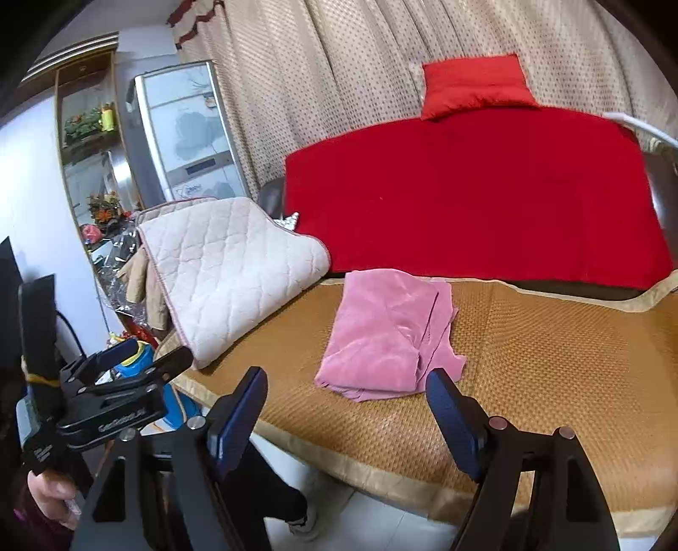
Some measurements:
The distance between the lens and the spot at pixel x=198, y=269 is 82 cm.
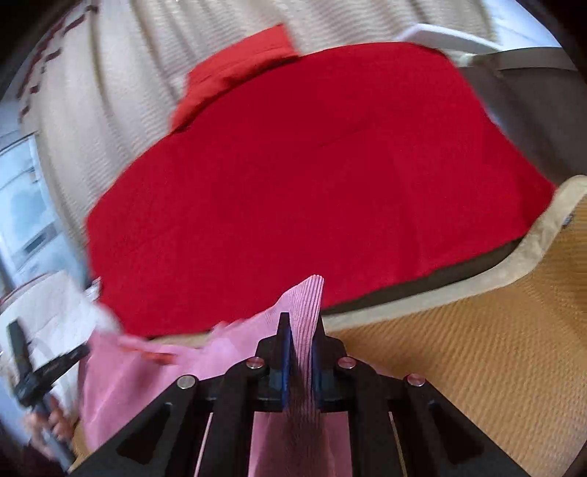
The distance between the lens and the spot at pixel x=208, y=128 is 49 cm.
